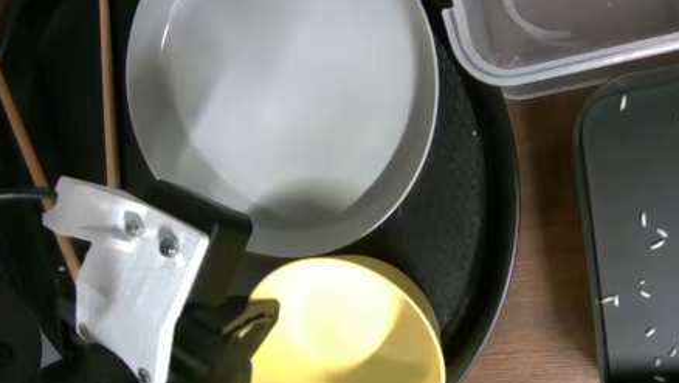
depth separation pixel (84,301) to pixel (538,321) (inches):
3
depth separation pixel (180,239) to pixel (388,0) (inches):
4
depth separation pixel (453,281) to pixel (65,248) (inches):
3
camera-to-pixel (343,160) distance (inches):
12
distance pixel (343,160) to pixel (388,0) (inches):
4
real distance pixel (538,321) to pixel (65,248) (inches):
13
